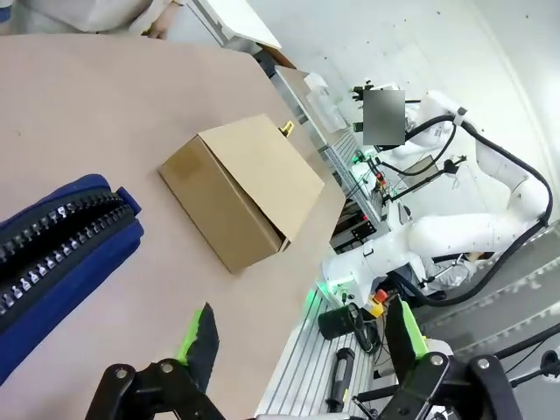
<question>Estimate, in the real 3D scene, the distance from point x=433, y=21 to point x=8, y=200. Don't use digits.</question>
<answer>Three hundred fifty-one centimetres.</answer>
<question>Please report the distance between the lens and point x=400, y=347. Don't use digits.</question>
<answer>Eleven centimetres.</answer>
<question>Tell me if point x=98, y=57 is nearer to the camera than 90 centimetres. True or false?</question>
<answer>True.</answer>
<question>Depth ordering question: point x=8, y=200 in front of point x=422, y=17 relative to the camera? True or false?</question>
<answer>True.</answer>
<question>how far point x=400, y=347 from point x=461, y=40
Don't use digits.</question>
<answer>Three hundred fifty-one centimetres.</answer>
